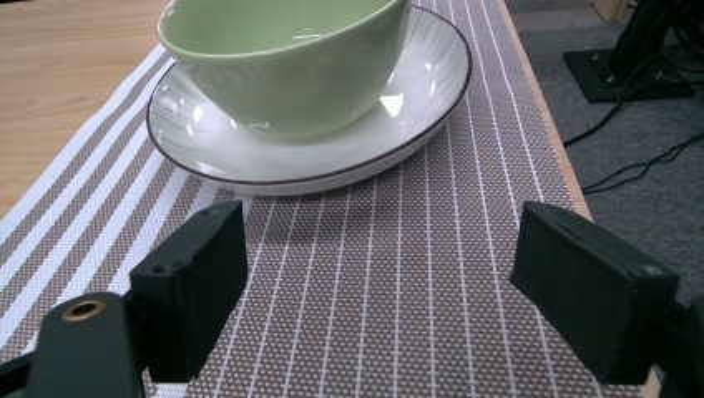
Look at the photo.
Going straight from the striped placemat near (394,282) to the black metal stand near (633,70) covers 144.4 centimeters.
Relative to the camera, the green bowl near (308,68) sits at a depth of 14.0 centimeters.
